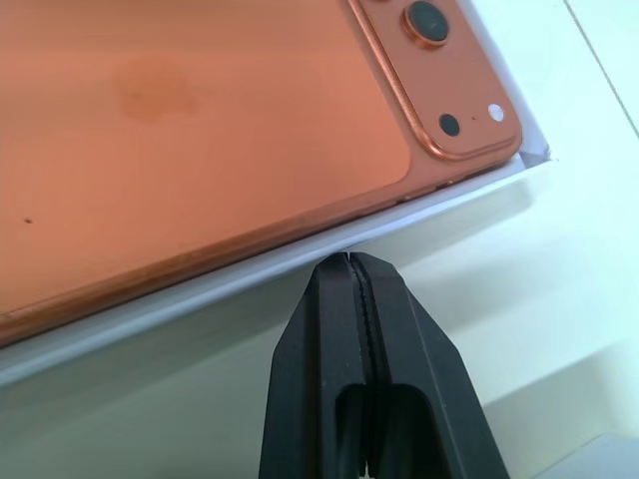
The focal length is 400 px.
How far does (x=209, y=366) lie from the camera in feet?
0.28

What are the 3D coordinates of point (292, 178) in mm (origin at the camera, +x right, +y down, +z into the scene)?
(-5, -14, 88)

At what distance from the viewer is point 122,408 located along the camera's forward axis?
0.08 m

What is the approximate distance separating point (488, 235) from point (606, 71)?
11.7cm

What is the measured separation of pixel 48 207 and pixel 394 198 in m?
0.07

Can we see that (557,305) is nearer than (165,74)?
No

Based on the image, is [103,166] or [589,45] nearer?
[103,166]

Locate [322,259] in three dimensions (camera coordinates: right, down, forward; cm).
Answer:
(0.2, 0.5, 9.2)

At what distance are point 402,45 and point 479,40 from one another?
0.03 metres

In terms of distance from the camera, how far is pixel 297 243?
8.7 cm

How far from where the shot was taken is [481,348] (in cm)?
11.4

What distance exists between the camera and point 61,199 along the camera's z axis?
0.236ft

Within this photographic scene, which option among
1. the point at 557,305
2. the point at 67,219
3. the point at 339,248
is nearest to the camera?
the point at 67,219

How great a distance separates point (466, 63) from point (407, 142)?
3.6 centimetres

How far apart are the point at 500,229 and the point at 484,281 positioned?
21 millimetres

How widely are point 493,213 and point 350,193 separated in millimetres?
64

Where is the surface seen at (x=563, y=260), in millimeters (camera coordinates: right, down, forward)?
(86, 8, 135)

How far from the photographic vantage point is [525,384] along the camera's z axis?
11.5 cm

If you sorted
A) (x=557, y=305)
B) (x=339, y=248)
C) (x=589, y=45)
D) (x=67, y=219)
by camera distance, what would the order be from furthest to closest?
(x=589, y=45) > (x=557, y=305) > (x=339, y=248) > (x=67, y=219)

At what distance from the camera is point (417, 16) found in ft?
0.36

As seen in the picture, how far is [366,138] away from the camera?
9.7 cm

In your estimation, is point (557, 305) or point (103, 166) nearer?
point (103, 166)

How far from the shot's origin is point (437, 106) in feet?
0.35
